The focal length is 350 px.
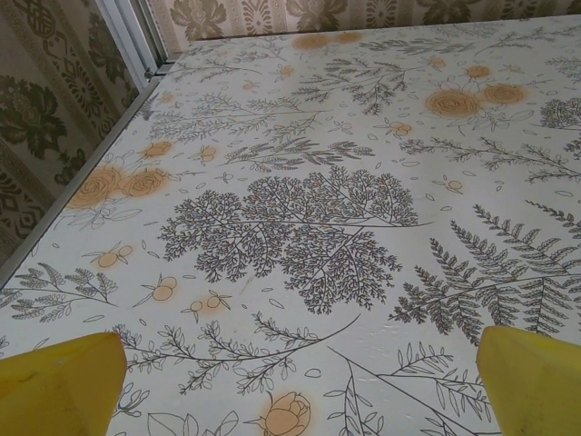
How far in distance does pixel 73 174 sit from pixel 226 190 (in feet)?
0.69

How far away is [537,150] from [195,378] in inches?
9.69

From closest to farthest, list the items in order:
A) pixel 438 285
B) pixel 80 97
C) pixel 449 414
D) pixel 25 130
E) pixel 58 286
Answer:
pixel 449 414, pixel 438 285, pixel 58 286, pixel 25 130, pixel 80 97

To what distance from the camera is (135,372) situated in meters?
0.17

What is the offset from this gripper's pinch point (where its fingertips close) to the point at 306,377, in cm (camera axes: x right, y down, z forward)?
(0.4, 3.5, 6.0)

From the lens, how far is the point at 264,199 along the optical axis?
0.23 metres

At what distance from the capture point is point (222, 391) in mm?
155

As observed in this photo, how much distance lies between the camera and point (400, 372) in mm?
150

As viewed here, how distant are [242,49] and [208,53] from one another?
0.133 feet

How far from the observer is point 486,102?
27.1cm

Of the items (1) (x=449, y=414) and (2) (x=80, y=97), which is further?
(2) (x=80, y=97)

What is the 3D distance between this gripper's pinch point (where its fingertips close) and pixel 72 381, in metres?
0.05

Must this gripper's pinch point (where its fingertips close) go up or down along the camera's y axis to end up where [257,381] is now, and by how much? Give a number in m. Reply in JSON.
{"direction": "down", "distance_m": 0.037}

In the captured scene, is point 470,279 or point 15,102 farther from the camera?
point 15,102

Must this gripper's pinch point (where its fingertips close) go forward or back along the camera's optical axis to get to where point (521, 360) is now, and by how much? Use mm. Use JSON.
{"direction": "back", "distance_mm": 17}

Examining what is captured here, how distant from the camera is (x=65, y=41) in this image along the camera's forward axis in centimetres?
34.5

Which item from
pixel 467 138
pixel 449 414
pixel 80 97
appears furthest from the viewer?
pixel 80 97

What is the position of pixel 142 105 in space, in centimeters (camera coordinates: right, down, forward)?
(-15.9, -11.8, 36.9)

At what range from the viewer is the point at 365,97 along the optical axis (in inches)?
11.67

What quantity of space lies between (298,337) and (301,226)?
0.224ft

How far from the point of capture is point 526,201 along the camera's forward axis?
20.3 centimetres

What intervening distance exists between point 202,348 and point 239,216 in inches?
3.30

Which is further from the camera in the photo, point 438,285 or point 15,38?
point 15,38

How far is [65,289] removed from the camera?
202 millimetres

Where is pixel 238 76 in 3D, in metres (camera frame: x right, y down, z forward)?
(-0.055, -0.141, 0.350)

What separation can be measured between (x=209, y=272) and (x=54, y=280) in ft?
0.31

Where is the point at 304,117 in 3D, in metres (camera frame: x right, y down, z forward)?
(0.009, -0.082, 0.288)
